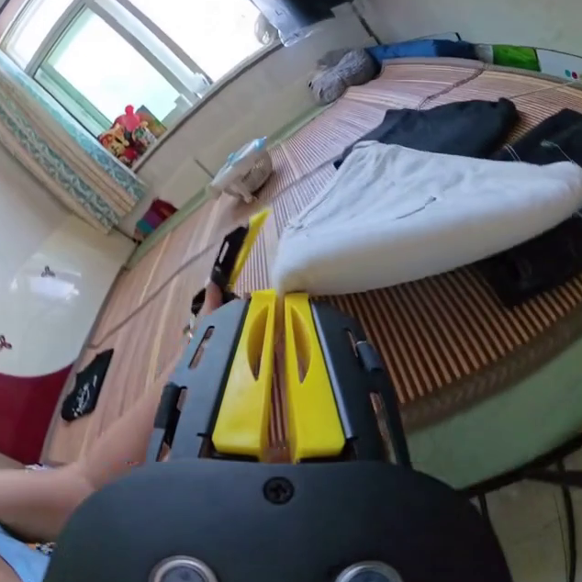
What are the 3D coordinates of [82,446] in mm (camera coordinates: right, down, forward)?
(-902, 680, 774)

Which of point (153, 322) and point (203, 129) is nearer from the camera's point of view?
point (153, 322)

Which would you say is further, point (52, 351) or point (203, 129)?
point (203, 129)

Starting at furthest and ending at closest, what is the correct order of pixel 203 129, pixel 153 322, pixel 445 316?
pixel 203 129, pixel 153 322, pixel 445 316

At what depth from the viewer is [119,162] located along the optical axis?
6.036 ft

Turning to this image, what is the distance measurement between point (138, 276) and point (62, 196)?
4.413 ft

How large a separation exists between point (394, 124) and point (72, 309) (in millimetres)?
2237

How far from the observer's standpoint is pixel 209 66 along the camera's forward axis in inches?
67.83

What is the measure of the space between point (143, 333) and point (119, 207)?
167.8 cm

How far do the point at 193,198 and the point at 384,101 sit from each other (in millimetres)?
1752

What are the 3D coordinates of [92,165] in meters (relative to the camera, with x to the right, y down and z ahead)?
(-1.741, -1.118, 1.717)

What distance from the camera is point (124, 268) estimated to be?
213.0cm

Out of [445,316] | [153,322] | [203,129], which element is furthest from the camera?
[203,129]

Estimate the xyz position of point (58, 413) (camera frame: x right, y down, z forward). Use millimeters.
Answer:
(-1438, 764, 1093)

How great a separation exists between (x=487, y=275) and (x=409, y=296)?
0.126m

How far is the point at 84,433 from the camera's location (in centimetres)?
82.0

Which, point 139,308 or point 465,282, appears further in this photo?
point 139,308

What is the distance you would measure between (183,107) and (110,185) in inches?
37.08

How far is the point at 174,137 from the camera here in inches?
72.92

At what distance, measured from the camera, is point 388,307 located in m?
0.402

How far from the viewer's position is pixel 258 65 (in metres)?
1.576

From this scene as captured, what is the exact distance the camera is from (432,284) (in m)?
0.378

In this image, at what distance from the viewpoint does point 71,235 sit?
71.42 inches
